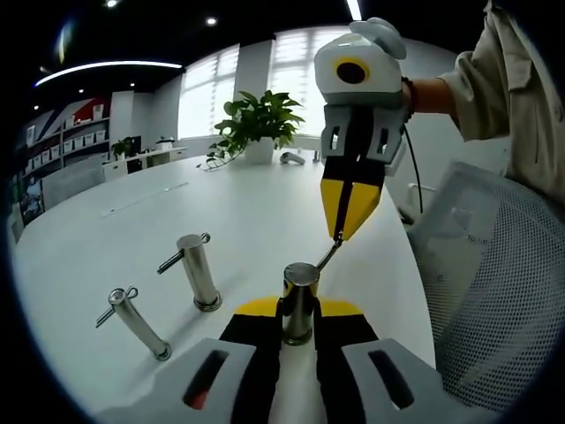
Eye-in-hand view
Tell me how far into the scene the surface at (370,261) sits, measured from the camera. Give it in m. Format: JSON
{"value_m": 0.212}
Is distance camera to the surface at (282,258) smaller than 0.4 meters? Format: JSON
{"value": true}
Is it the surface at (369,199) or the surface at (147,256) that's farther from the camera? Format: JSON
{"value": "surface at (147,256)"}
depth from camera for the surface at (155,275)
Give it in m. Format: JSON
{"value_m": 0.155}
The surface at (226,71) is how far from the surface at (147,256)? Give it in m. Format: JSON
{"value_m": 3.591}
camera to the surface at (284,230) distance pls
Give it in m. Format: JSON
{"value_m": 0.273}
